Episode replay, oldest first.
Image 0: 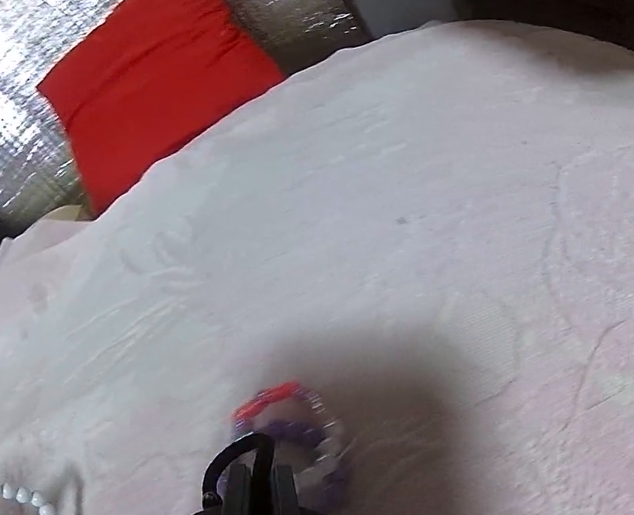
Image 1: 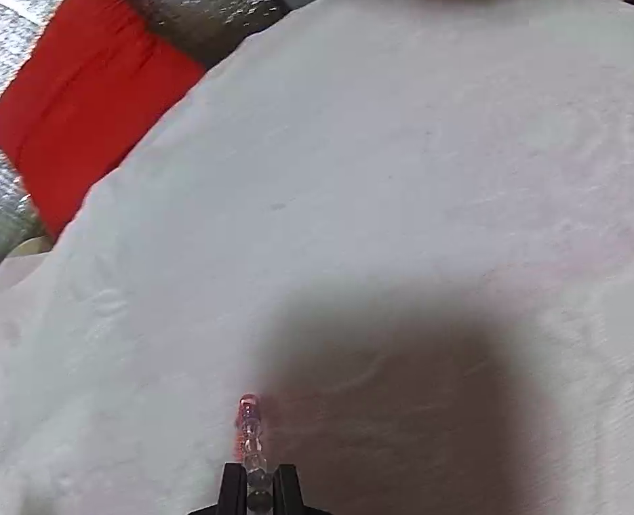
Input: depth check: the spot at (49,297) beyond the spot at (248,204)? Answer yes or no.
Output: Yes.
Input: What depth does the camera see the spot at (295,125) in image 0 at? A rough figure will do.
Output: Roughly 39 cm.
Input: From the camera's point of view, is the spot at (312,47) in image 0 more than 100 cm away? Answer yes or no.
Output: No.
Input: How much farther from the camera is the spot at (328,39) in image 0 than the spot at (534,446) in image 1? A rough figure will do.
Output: 71 cm.
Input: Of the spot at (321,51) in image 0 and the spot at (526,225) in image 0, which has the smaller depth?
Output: The spot at (526,225) in image 0.
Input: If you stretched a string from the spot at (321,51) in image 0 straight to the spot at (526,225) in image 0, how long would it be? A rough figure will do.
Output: Roughly 76 cm.
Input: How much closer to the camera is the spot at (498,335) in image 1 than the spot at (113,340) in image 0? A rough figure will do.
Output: 17 cm.
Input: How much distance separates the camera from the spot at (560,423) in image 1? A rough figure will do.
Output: Roughly 10 cm.
